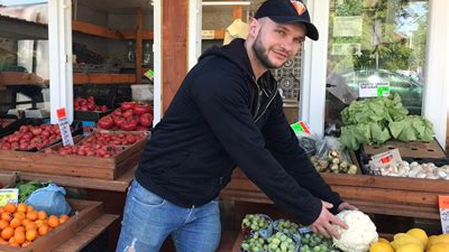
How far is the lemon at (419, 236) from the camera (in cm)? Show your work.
Edges: (408, 230), (427, 244)
Physical size ≈ 11.0 cm
Size in the image = √((427 − 408)² + (244 − 230)²) = 24 px
Focal length ≈ 430 px
Depth = focal length × physical size / size in the image = 430 × 11.0 / 24 = 197.1 cm
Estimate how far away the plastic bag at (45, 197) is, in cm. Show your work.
Edges: (29, 195), (71, 211)
Physical size ≈ 28.5 cm
Size in the image = √((71 − 29)² + (211 − 195)²) = 45 px
Depth = focal length × physical size / size in the image = 430 × 28.5 / 45 = 272.3 cm
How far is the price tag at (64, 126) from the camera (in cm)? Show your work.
Edges: (60, 107), (69, 146)
Physical size ≈ 31.3 cm
Size in the image = √((69 − 60)² + (146 − 107)²) = 40 px
Depth = focal length × physical size / size in the image = 430 × 31.3 / 40 = 336.5 cm
